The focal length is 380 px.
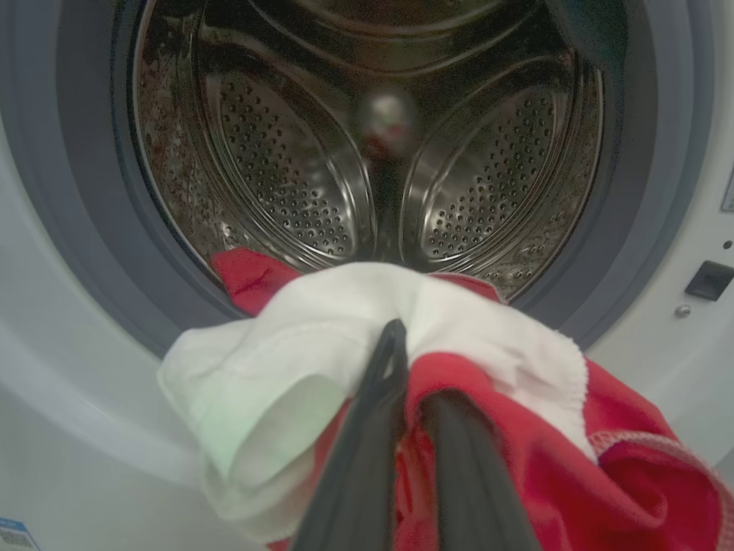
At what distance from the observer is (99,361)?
0.250 metres

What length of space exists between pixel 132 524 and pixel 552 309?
378 millimetres

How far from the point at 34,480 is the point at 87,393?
0.397ft

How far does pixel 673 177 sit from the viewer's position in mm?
156

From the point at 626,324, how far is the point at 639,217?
0.070 meters

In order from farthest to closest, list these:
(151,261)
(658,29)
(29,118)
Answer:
1. (151,261)
2. (29,118)
3. (658,29)

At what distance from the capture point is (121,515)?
32.2 cm

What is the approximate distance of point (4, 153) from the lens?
183mm

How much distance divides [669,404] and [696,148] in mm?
160

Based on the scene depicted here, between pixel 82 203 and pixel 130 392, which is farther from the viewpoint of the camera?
pixel 130 392

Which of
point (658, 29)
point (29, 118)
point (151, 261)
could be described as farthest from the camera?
point (151, 261)

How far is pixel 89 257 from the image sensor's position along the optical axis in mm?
211

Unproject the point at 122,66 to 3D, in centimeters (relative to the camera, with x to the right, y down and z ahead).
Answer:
(-12.5, -10.7, 19.8)

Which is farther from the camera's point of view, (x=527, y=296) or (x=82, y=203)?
(x=527, y=296)

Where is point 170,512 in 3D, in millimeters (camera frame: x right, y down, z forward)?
(-154, 187, 310)

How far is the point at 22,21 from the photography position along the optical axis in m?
0.153

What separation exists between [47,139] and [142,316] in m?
0.102

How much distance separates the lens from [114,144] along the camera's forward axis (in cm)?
21.1

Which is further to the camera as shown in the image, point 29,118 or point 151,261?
point 151,261

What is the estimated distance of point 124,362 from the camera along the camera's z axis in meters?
0.250

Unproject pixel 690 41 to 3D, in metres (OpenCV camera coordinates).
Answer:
(0.130, -0.095, 0.129)

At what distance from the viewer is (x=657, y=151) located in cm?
15.3

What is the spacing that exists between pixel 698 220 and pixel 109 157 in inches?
12.17
